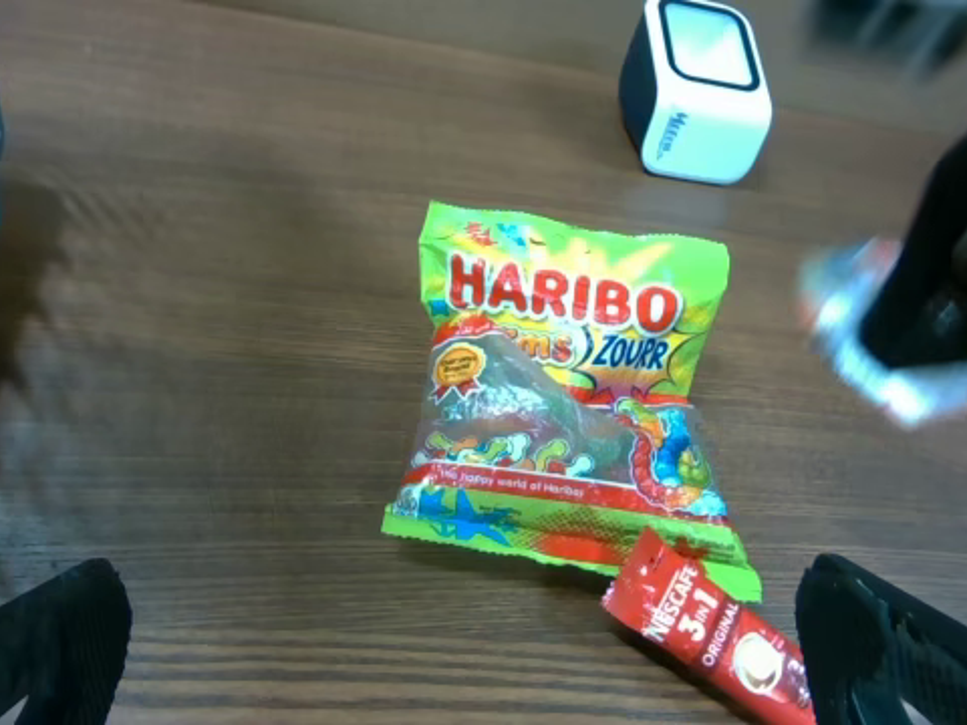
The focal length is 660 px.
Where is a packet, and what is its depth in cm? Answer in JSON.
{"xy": [663, 601], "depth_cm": 22.3}
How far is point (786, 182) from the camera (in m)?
0.514
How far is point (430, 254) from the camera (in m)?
0.305
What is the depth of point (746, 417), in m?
0.325
